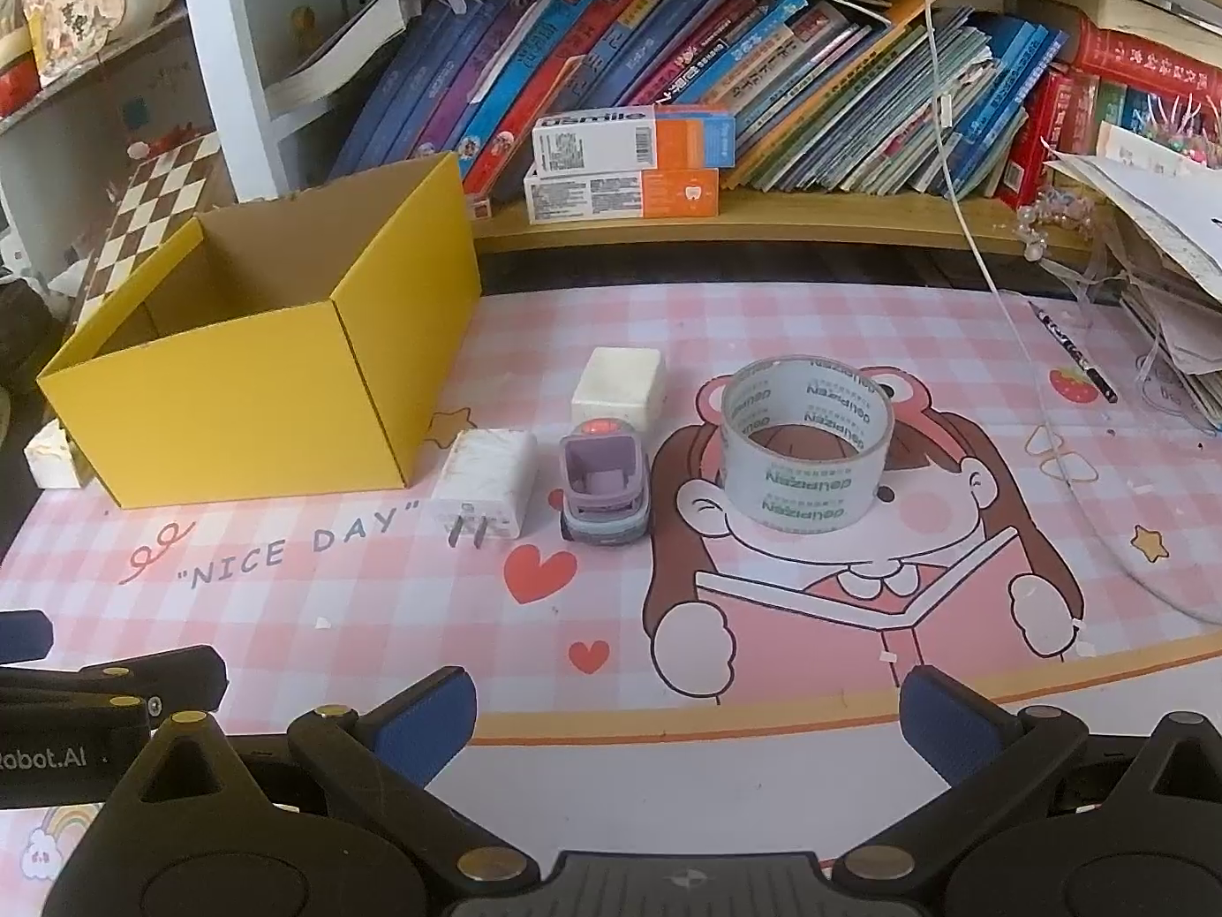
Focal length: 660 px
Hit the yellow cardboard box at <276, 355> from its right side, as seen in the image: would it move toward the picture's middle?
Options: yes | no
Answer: no
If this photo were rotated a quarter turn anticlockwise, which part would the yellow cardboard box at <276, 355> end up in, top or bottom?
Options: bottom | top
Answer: bottom
